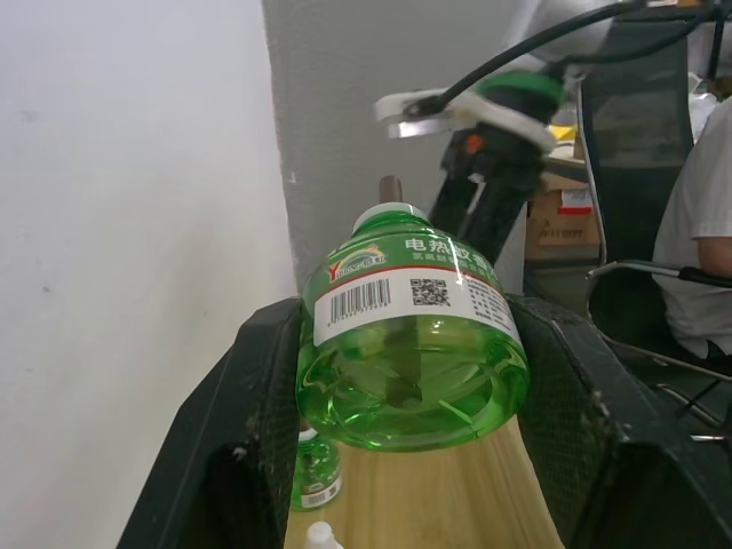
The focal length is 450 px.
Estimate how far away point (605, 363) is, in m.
0.067
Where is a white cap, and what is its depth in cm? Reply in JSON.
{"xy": [390, 206], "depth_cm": 11.4}
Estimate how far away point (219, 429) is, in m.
0.060
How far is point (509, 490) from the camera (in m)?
0.298
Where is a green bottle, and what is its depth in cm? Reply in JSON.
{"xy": [413, 359], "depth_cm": 7.2}
